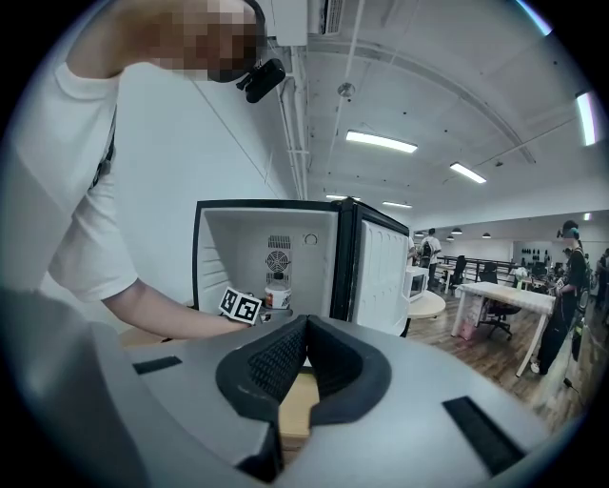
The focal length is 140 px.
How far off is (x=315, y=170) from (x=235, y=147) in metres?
3.940

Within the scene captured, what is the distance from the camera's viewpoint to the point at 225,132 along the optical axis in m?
1.020

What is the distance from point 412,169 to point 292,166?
12.261ft

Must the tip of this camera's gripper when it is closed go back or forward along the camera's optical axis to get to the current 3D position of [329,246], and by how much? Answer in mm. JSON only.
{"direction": "forward", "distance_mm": 231}

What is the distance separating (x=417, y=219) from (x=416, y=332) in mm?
4938

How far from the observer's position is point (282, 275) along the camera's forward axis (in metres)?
0.440

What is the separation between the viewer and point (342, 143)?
3.167 metres

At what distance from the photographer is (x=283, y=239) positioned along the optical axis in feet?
1.790

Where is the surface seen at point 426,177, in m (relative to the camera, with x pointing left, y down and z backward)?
(-4.083, -2.229, -3.754)

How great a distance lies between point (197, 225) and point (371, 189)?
5.965m

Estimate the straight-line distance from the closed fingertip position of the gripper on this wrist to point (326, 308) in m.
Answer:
0.256

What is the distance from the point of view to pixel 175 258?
0.734 metres

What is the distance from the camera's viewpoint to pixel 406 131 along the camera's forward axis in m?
2.271

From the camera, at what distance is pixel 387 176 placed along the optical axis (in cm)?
441.2

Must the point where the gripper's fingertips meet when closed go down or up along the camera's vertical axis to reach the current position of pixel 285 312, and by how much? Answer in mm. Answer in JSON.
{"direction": "down", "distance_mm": 154}

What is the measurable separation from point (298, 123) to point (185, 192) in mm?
1738

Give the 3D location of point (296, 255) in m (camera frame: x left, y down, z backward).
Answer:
(0.035, 0.046, -0.540)

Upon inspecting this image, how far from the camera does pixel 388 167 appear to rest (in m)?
3.856

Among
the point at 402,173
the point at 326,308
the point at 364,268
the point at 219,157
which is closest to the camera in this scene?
the point at 364,268

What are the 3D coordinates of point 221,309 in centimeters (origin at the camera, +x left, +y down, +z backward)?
(21.4, 16.6, -31.6)

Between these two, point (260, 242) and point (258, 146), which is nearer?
point (260, 242)

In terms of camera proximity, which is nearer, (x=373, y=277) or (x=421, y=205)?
(x=373, y=277)

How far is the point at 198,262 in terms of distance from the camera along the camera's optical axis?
0.355m

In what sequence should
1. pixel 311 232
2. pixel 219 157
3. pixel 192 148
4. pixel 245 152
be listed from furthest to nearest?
pixel 245 152
pixel 219 157
pixel 192 148
pixel 311 232

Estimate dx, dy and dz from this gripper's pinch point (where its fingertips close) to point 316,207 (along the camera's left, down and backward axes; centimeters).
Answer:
(-3.2, -13.8, -22.3)

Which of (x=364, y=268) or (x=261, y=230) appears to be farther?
(x=261, y=230)

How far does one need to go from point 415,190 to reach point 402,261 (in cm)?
628.7
